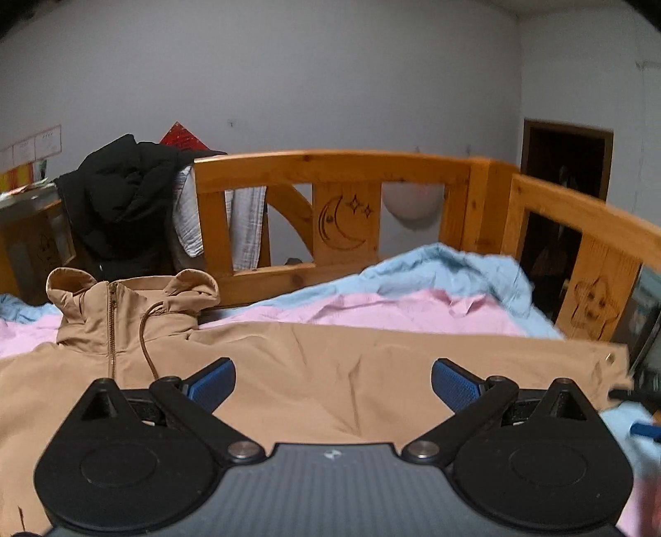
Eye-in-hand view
### From the camera's point of view, which is nearer: pixel [595, 336] or pixel [482, 220]?
Pixel [595, 336].

### Please determine how far apart pixel [402, 166] and pixel [337, 135] are. [cm] Say it as you would aloud.
One hundred seventy-six centimetres.

### How far back from the lens is pixel [120, 438] (cm)? Say it as you would aloud.
Five centimetres.

### What's the z-distance of pixel [314, 310] from the camera (cm)? Say it as you would aloud.
Forty-six centimetres.

### How far is pixel [78, 329] from where the picture was taken (cm)? Say it as you would aloud.
Thirty-one centimetres.

### At what distance from the camera does pixel [337, 135] appear (cm)? Say it as you would aloud.
Two hundred four centimetres.

### Estimate the camera's range to pixel [402, 166]. [cm] Say it as you would aloud.
Fifty-two centimetres.

### How far is pixel [78, 329] located from pixel [314, 310] (cm)? Say it as you would aloud.
Thirty-six centimetres.

